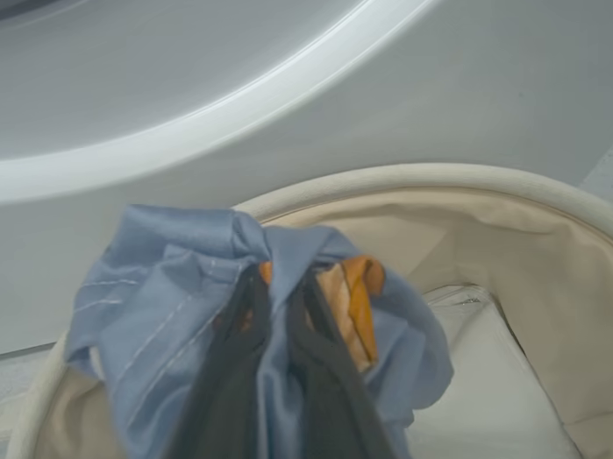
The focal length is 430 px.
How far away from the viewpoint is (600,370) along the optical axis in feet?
0.717

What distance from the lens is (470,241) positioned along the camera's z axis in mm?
241

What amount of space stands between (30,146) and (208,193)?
8.5 cm

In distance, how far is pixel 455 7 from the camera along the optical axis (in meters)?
0.156

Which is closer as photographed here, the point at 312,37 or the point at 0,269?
the point at 312,37

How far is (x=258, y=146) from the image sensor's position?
20.0 cm

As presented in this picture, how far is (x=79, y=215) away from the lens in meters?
0.223

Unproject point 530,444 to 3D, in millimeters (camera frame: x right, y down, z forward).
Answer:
(136, 131, 262)

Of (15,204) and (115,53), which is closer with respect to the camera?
(115,53)

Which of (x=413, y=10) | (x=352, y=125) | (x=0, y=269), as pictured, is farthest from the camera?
(x=0, y=269)

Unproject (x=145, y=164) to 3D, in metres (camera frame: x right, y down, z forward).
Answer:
(-0.079, -0.032, 0.207)

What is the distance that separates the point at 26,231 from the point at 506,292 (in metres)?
0.278

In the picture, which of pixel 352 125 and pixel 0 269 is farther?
pixel 0 269

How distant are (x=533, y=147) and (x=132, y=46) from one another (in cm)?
21.9

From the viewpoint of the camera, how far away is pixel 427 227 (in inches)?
8.95

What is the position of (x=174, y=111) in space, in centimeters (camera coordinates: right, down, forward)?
(-6.1, -5.4, 19.7)

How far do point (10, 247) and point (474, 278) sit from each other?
0.913 ft

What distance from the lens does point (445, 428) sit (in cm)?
28.2

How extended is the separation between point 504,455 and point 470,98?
0.217 meters

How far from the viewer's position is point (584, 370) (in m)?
0.227

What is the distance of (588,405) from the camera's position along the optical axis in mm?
230

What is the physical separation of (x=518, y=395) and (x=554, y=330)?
5.9 cm

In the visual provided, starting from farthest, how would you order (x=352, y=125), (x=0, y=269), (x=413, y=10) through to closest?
(x=0, y=269) → (x=352, y=125) → (x=413, y=10)
